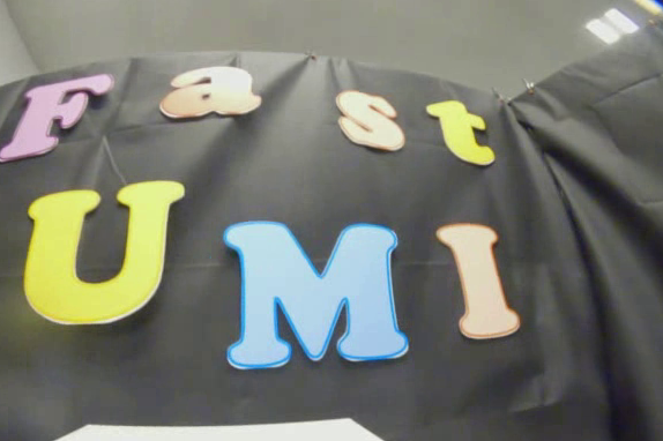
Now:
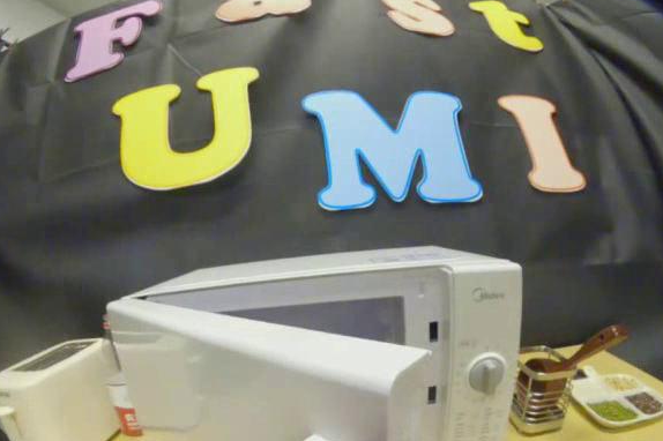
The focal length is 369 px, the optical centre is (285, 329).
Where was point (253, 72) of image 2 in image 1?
[179, 189]
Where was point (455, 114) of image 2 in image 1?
[389, 254]
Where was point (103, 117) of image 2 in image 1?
[18, 216]
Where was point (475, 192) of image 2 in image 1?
[400, 346]
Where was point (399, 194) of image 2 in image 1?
[316, 352]
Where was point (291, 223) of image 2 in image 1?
[196, 378]
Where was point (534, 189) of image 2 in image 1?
[463, 338]
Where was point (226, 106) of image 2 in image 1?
[143, 231]
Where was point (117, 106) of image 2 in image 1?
[34, 207]
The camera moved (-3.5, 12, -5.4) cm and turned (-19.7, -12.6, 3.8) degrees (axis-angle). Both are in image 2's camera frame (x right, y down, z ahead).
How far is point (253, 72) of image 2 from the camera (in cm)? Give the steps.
In image 1: (179, 189)
Lens distortion: too large to triangulate
Depth: about 64.5 cm
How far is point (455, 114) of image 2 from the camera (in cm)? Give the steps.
In image 1: (389, 254)
Lens distortion: too large to triangulate
Depth: about 64.5 cm
